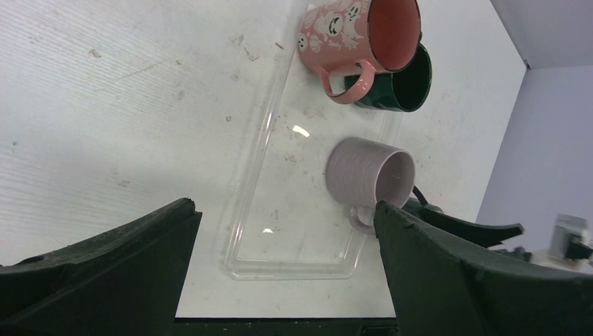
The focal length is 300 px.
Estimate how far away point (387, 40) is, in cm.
35.7
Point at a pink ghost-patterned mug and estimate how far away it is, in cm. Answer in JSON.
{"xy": [359, 35], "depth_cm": 29.7}
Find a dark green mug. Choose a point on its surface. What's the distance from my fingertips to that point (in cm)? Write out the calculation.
Where the fingertips would meet: pixel (284, 206), depth ~ 14.9 cm
Dark green mug: pixel (384, 96), depth ~ 38.4 cm
Ahead = object depth - fingertip depth = 38.4 - 14.9 = 23.5 cm
Right of the fingertips ~ 11.9 cm
Down from the fingertips ~ -11.3 cm
Distance = sqrt(ahead**2 + right**2 + down**2) = sqrt(23.5**2 + 11.9**2 + (-11.3)**2) = 28.7 cm
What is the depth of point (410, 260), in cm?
10.3
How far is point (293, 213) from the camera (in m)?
0.43
